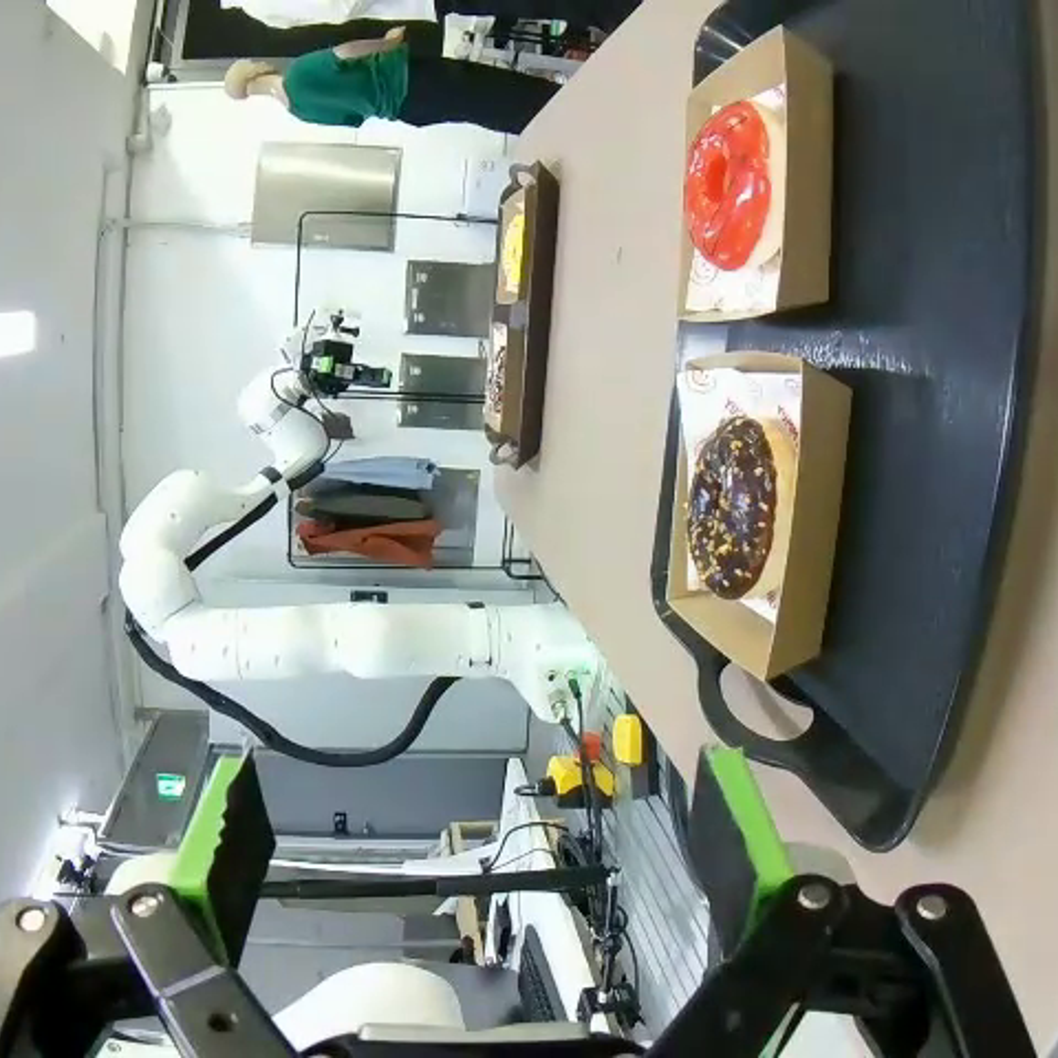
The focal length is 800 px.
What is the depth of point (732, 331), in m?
0.43
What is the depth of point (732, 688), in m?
0.44
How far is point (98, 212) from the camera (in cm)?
368.3
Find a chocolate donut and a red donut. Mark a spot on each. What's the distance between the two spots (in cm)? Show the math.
Chocolate donut: at (735, 508), depth ≈ 36.7 cm
Red donut: at (730, 184), depth ≈ 36.5 cm
Gap in the image plane ≈ 16.7 cm
Depth gap = 36.7 - 36.5 = 0.2 cm
Straight-line distance = √(gap in the image plane² + depth gap²) = √(16.7² + 0.2²) = 16.7 cm
